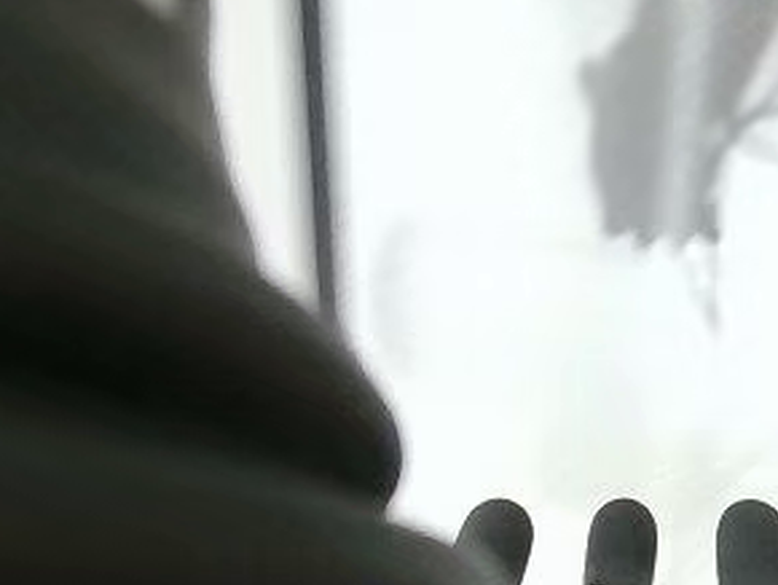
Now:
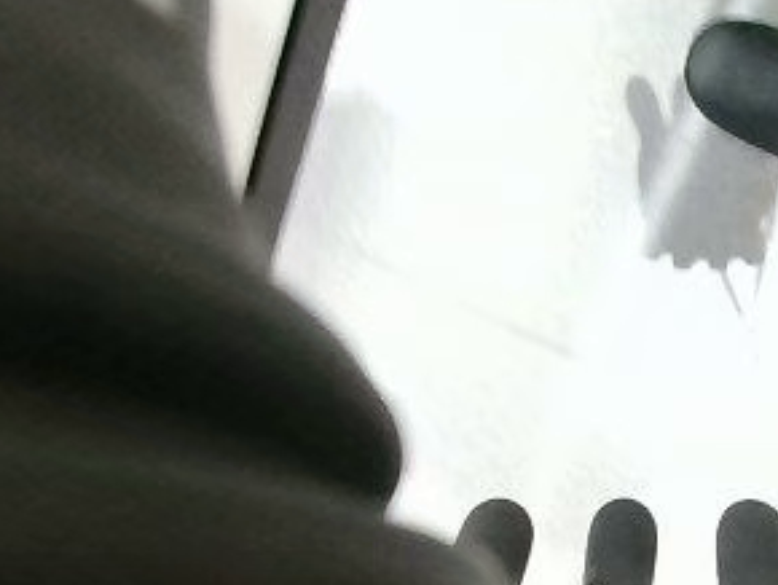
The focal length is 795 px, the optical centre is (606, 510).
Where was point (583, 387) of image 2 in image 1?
[675, 262]
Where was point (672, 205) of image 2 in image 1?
[712, 40]
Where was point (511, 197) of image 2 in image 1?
[549, 94]
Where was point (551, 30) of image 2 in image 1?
out of view
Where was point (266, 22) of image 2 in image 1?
out of view
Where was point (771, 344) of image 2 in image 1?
out of view
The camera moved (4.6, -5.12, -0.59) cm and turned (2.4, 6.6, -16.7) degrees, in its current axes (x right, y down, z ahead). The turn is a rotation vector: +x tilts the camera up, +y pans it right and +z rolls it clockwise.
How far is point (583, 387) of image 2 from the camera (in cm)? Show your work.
Same point in image 1: (675, 262)
Lens distortion: small
With the camera's turn undone = (675, 262) rotated by (-2.4, -6.6, 16.7) degrees = (646, 316)
Shift in y = 316 - 387 = -71 px
Pixels from centre = 316 - 510 = -194 px
Depth = (focal length * move down - pixels from centre * move ahead) / shift = (795 * (-5.12) - (-194) * (-0.59)) / (-71) = (-4070.4 - 114.46) / (-71) = -4184.86 / (-71) = 58.9 cm
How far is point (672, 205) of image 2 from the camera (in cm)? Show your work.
Same point in image 1: (712, 40)
Lens distortion: small
With the camera's turn undone = (712, 40) rotated by (-2.4, -6.6, 16.7) degrees = (740, 126)
Shift in y = 126 - 205 = -79 px
Pixels from centre = 126 - 510 = -384 px
Depth = (focal length * move down - pixels from centre * move ahead) / shift = (795 * (-5.12) - (-384) * (-0.59)) / (-79) = (-4070.4 - 226.56) / (-79) = -4296.96 / (-79) = 54.4 cm
